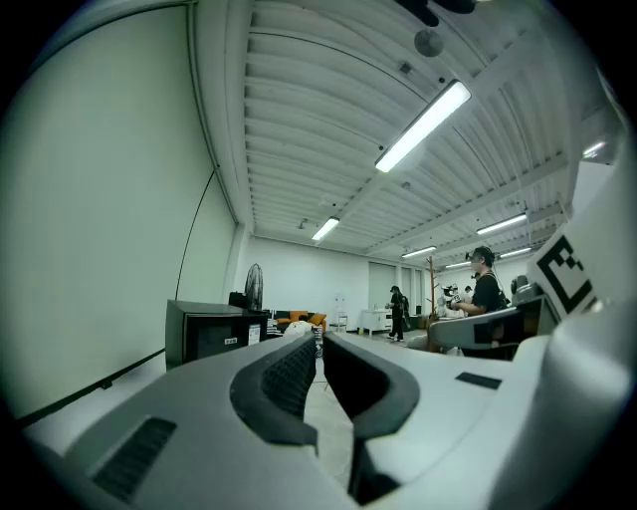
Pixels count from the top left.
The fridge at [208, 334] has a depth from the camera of 0.45m.
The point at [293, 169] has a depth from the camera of 2.09m.
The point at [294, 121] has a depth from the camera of 1.34m.
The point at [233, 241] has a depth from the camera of 3.14m.
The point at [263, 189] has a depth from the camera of 2.59m.
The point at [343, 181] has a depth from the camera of 2.26m.
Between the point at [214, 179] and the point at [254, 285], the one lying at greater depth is the point at [214, 179].
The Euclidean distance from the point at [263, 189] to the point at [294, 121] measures 1.47m.
